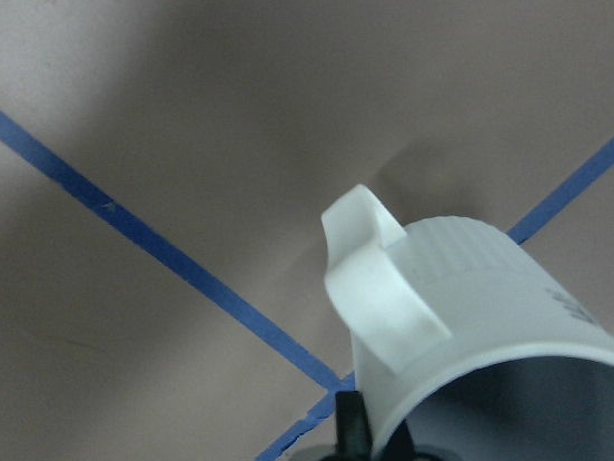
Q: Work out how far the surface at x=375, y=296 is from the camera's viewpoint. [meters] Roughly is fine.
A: ~0.13m
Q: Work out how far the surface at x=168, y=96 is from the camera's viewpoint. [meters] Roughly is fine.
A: ~0.21m
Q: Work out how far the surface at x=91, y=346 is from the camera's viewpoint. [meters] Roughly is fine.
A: ~0.24m
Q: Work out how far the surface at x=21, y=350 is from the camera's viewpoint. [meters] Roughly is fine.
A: ~0.24m
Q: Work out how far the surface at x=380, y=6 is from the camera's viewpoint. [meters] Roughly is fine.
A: ~0.20m
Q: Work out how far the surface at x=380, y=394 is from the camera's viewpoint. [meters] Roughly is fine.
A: ~0.13m
